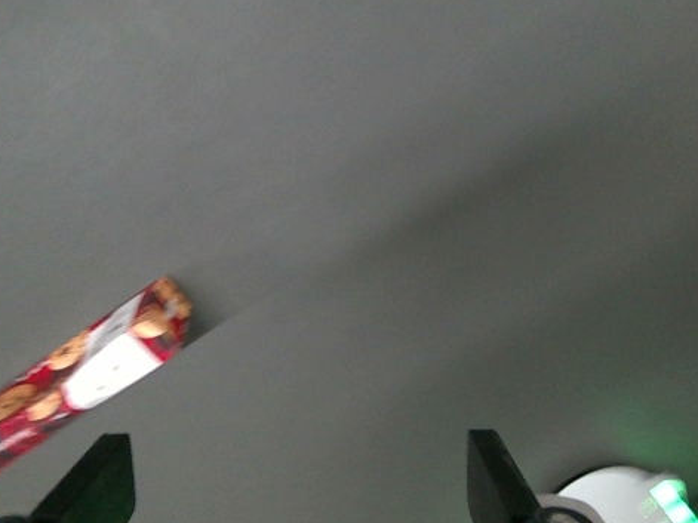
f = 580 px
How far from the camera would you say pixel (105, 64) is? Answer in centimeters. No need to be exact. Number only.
46
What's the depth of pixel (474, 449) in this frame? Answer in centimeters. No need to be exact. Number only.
14
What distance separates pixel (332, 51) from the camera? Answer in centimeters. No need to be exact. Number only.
48
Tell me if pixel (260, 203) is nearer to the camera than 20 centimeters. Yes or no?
no
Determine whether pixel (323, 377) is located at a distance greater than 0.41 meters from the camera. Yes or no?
yes
